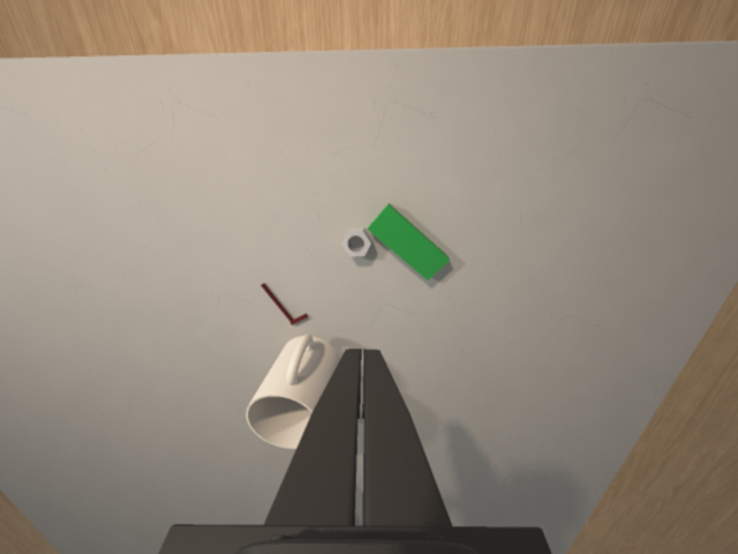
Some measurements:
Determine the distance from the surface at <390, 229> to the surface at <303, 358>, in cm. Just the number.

16.8

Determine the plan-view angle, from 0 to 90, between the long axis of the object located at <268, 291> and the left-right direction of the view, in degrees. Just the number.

58

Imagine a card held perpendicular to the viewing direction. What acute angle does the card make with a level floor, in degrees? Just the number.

25

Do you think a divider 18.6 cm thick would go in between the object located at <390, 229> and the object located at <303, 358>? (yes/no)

no

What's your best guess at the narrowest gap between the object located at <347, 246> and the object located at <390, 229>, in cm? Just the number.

0.4

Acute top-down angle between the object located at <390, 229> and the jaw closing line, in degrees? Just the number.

38

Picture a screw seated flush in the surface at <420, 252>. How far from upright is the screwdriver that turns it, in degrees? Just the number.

0

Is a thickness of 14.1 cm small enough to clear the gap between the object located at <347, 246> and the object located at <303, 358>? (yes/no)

no

